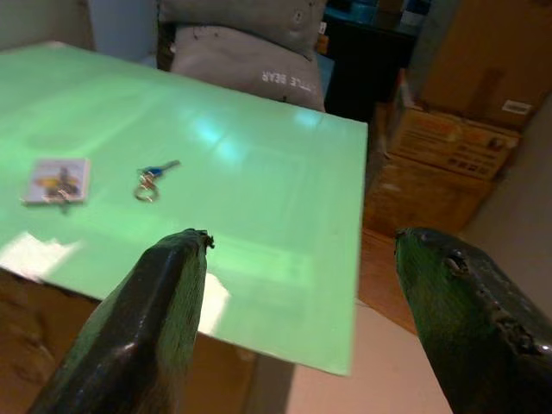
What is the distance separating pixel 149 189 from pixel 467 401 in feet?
1.042

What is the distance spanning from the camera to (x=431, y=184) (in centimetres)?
95.8

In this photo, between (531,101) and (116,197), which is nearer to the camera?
(116,197)

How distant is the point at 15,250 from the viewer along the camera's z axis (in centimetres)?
26.0

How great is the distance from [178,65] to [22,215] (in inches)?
25.43

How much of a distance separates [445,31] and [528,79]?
23.1cm

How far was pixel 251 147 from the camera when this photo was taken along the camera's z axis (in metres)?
0.440

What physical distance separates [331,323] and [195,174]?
0.691 ft

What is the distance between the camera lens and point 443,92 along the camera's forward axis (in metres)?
0.888

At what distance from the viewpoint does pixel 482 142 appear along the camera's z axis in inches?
34.80

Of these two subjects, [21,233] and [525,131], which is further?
[525,131]

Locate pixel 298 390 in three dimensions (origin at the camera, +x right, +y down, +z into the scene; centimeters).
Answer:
(4.5, 38.9, 71.3)

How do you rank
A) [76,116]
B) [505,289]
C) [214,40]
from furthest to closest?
[214,40] > [76,116] > [505,289]

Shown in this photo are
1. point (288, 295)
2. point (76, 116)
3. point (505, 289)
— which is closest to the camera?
point (505, 289)

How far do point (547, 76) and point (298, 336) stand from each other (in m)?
0.946

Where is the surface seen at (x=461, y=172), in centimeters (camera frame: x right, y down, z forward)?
(49.8, -8.2, 92.9)

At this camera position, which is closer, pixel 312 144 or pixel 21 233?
pixel 21 233

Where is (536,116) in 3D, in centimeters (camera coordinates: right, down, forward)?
(64.7, -21.7, 86.1)

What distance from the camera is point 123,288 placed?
0.068 m

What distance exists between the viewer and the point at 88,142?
0.384m

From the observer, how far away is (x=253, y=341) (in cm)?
23.0

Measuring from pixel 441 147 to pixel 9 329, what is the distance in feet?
3.094

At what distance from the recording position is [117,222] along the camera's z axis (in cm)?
29.6
